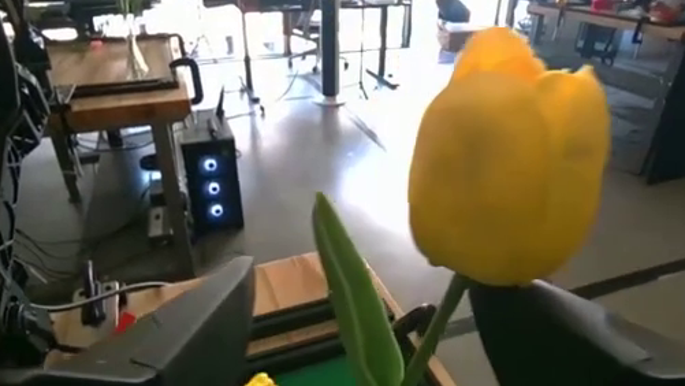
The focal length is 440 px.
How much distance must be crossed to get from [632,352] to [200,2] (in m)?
4.07

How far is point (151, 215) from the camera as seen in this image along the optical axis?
1882 mm

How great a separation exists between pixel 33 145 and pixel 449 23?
4447 mm

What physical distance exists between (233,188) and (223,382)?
2.00m

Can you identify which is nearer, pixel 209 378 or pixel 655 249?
pixel 209 378

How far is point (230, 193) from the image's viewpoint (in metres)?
2.03

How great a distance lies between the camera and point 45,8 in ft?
6.49

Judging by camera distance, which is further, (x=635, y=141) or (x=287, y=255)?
(x=635, y=141)

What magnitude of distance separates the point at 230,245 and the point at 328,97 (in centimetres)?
207.5

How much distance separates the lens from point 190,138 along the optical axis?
6.270ft

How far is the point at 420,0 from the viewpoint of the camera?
434.8 cm

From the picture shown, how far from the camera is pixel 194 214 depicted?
2.00m

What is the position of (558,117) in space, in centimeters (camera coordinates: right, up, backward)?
(3.7, 1.3, -7.7)

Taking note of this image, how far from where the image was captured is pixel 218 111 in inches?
87.55

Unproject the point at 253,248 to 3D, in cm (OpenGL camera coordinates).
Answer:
(-40.3, -25.0, -199.0)

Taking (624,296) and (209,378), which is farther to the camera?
(624,296)

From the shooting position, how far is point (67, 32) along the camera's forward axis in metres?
2.06

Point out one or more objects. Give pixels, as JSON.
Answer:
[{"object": "green stem", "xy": [431, 340]}]
